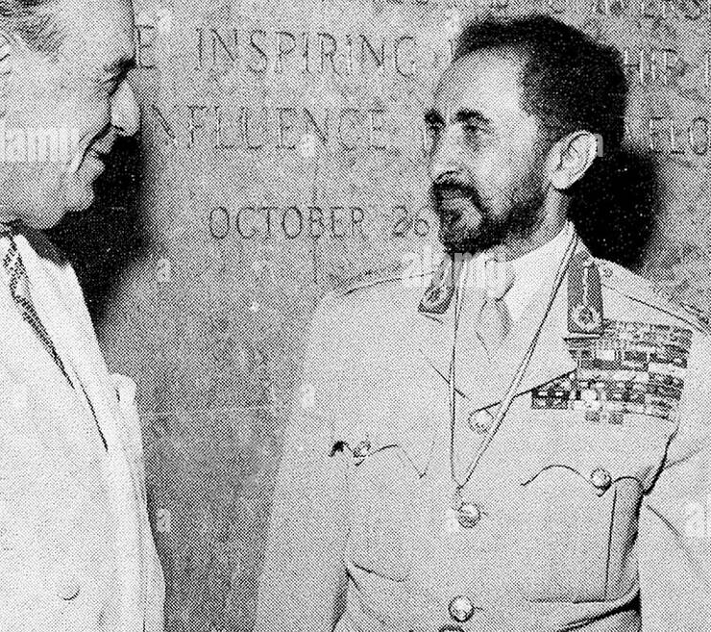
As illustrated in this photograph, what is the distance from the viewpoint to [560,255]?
1728 mm

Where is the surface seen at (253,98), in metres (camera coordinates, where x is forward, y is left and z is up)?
(1.81, 0.14, 0.30)

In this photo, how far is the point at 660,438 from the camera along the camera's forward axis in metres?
1.69

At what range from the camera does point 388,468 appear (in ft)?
5.60

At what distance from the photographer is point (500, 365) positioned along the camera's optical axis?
67.7 inches

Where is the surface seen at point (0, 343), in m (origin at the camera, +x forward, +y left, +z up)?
(1.57, 0.42, -0.03)

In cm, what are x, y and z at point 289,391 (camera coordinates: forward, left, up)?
(184, 9, -11)

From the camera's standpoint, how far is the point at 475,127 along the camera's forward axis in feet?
5.66

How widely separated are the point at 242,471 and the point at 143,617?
0.26m

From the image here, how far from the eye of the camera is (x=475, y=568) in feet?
5.51

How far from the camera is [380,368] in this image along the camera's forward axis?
1.75m

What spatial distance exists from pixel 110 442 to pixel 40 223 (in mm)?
286

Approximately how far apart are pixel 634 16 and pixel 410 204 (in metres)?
0.44

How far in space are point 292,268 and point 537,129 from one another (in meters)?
0.41

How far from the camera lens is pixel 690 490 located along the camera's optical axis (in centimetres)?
167

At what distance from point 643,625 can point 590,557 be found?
12cm

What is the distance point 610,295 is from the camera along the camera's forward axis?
1.74m

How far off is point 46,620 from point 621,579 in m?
0.72
